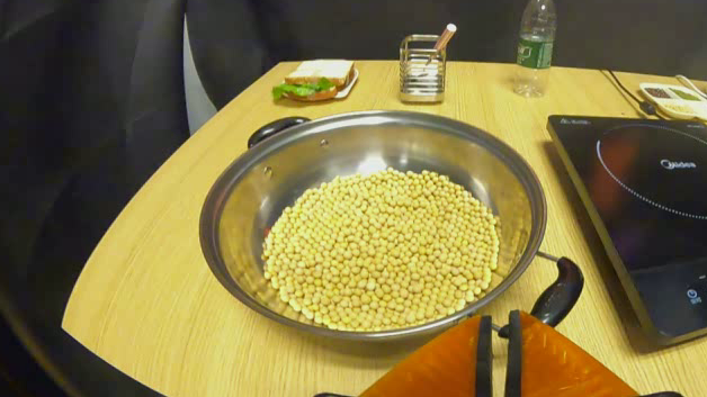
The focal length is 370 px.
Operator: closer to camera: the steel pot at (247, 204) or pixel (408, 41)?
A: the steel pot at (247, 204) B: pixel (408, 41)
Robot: A
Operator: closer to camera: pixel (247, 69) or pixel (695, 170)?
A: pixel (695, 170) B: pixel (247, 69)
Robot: A
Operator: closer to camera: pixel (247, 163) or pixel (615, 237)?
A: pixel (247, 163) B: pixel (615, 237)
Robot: B
